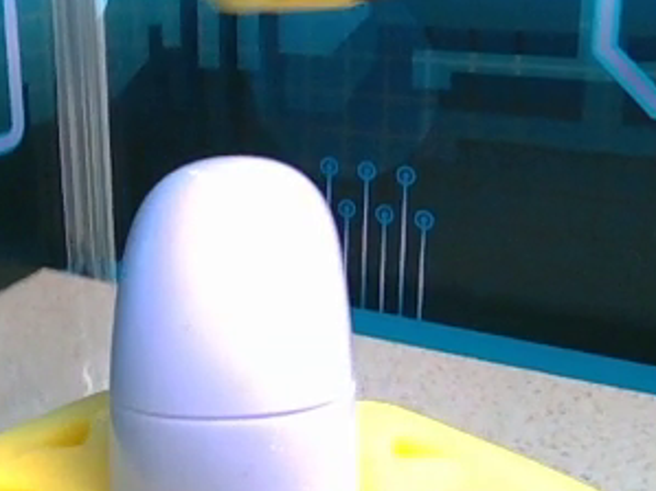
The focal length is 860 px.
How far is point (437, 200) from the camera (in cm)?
75.5
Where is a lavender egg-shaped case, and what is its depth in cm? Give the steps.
Location: (233, 424)
Endpoints: (112, 409), (356, 409)
Span in the image = 356 - 112 = 244 px
True span ~ 1.9 cm
Distance = focal length * true span / span in the image = 860 * 1.9 / 244 = 6.7 cm
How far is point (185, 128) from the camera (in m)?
0.864
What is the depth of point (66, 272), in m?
0.931
